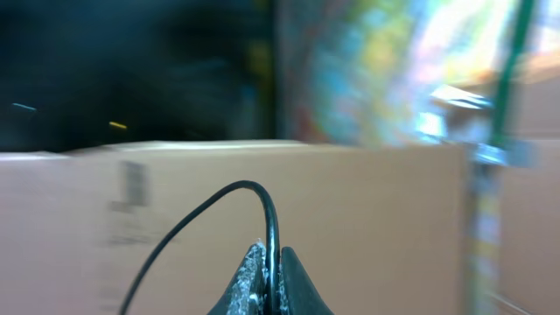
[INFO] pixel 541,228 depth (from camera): 37.2 cm
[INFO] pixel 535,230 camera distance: 37.8 cm
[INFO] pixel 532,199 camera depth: 37.7 cm
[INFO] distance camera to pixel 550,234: 36.6 cm
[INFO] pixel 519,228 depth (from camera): 38.9 cm
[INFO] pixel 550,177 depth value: 35.9 cm
